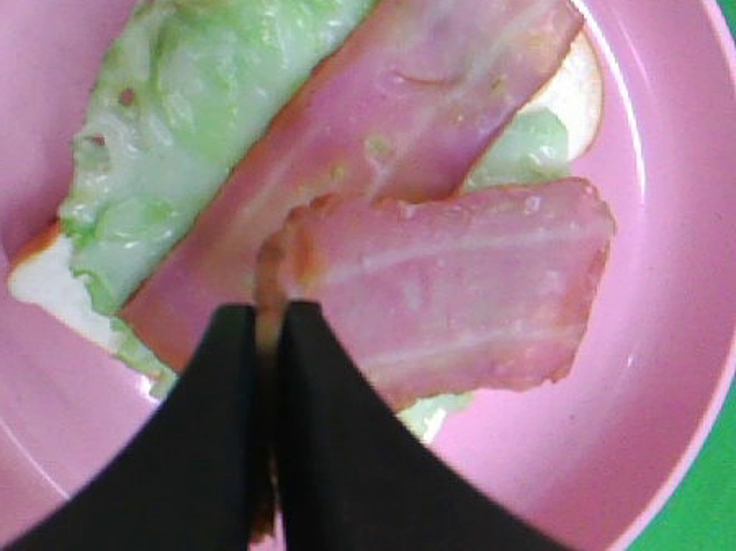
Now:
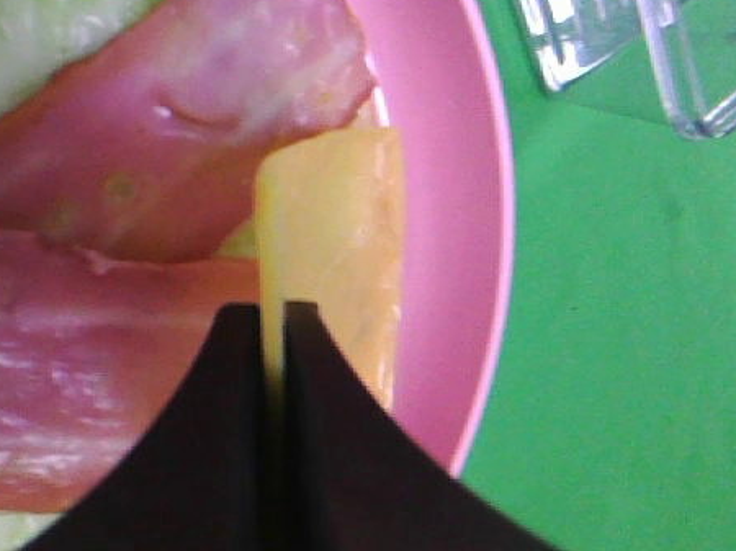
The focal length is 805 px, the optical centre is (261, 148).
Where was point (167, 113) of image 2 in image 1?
[402, 80]
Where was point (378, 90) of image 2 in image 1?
[599, 24]
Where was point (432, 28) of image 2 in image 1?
out of view
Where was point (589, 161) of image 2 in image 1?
out of view
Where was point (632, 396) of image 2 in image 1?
out of view
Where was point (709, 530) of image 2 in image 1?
out of view
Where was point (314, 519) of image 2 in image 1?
on the gripper
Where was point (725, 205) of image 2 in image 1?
out of view
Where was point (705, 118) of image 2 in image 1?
out of view
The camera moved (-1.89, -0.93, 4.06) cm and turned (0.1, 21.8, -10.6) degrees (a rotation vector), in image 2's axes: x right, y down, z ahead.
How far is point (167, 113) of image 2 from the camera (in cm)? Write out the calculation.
Match in image 1: (402, 80)
Lens distortion: small
Corrected for the turn = (402, 80) rotated by (-0.1, -21.8, 10.6) degrees = (104, 80)
Parallax in x = 104 − 167 = -63 px
Pixels from centre = 104 − 261 = -157 px
Depth = (focal length × move right − pixels from centre × move ahead) / parallax = (805 × (-1.89) − (-157) × 4.06) / (-63) = (-1521.45 − (-637.42)) / (-63) = -884.03 / (-63) = 14.0 cm
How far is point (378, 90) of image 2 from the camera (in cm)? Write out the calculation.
Match in image 1: (599, 24)
Lens distortion: small
Corrected for the turn = (599, 24) rotated by (-0.1, -21.8, 10.6) degrees = (291, 68)
Parallax in x = 291 − 378 = -87 px
Pixels from centre = 291 − 261 = 30 px
Depth = (focal length × move right − pixels from centre × move ahead) / parallax = (805 × (-1.89) − 30 × 4.06) / (-87) = (-1521.45 − 121.8) / (-87) = -1643.25 / (-87) = 18.9 cm
